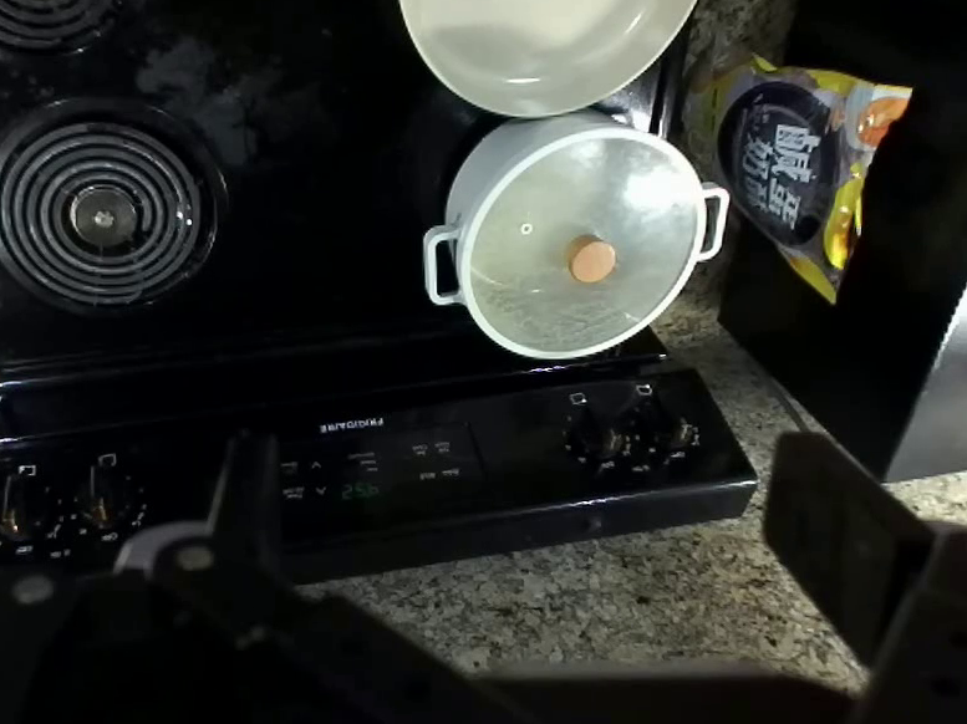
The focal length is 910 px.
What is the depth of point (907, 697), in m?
0.08
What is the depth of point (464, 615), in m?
0.85
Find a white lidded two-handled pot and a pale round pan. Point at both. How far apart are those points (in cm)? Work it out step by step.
White lidded two-handled pot: pixel (540, 289), depth ≈ 88.2 cm
Pale round pan: pixel (540, 8), depth ≈ 81.8 cm
Difference across the image ≈ 24.6 cm
Depth difference = 88.2 − 81.8 = 6.4 cm
Distance = √(difference across the image² + depth difference²) = √(24.6² + 6.4²) = 25.4 cm
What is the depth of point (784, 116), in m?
0.84
